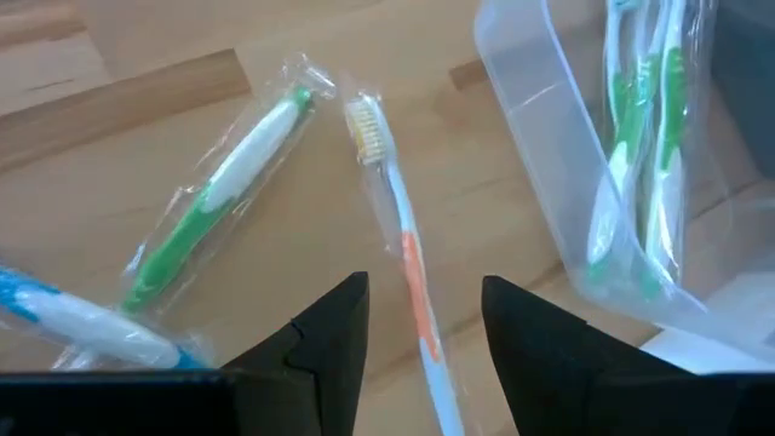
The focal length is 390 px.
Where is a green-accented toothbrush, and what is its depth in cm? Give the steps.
Position in the image: (237, 171)
Opposite edges: (128, 312), (305, 87)
Size in pixels = sqrt((305 - 128)^2 + (312 - 87)^2) = 286 px
True size ≈ 12.2 cm
Depth = focal length * true size / size in pixels = 390 * 12.2 / 286 = 16.6 cm
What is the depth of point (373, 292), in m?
0.182
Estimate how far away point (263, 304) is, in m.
0.171
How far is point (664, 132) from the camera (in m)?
0.189
